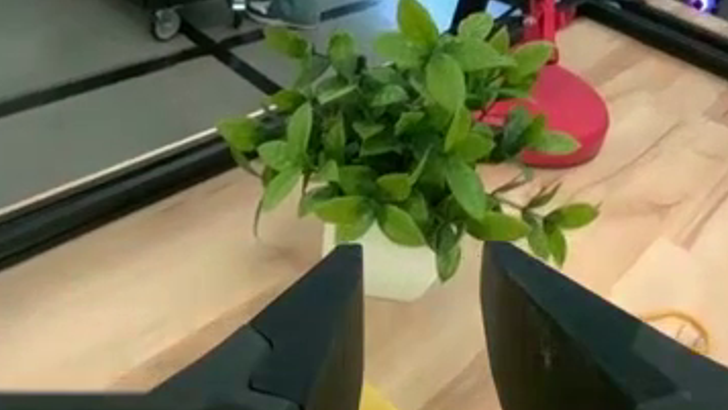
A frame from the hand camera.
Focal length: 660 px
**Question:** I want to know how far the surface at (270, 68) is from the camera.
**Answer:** 88.8 in

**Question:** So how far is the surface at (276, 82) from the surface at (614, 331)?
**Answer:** 85.6 in

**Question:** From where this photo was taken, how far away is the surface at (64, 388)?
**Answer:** 12.0 in

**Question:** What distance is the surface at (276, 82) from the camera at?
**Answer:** 85.9 in

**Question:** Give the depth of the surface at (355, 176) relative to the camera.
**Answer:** 11.7 in

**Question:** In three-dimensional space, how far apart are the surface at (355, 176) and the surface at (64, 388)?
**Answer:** 6.4 in

